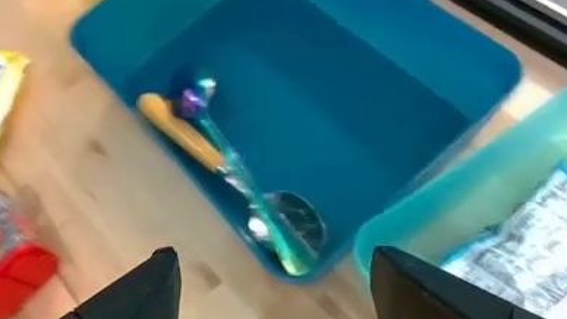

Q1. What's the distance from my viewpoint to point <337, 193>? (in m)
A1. 0.334 meters.

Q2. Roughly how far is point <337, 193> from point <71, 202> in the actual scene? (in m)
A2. 0.203 meters.

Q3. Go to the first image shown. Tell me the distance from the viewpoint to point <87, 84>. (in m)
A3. 0.403 meters.

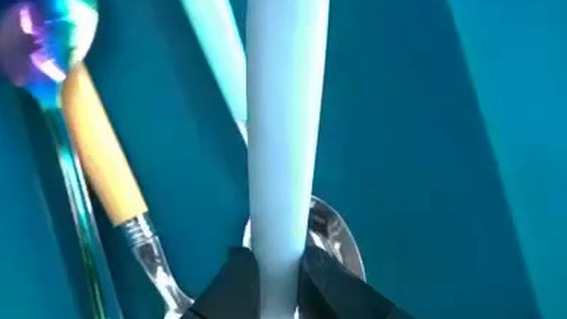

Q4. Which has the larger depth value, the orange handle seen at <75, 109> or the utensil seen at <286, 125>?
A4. The orange handle.

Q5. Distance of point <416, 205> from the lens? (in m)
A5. 0.180 meters.

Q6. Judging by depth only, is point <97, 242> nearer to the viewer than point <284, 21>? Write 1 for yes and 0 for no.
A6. 0

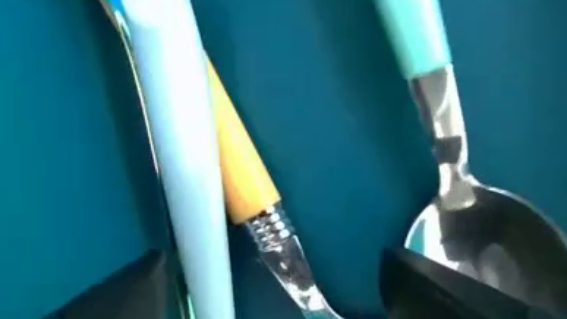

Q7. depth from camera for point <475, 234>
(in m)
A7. 0.114 meters.

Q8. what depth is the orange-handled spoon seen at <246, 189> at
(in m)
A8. 0.113 meters.

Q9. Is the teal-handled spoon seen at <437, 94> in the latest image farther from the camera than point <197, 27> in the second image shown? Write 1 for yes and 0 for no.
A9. 0

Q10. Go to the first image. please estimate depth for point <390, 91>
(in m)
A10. 0.364 meters.

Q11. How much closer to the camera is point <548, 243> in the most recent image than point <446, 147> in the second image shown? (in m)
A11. 0.071 meters.

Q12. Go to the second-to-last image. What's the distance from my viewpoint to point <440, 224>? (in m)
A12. 0.180 meters.

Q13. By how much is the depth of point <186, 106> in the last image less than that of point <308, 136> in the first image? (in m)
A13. 0.253 meters.

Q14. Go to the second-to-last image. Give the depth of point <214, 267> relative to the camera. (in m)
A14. 0.168 meters.

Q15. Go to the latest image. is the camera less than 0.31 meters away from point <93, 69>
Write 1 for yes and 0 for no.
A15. 1

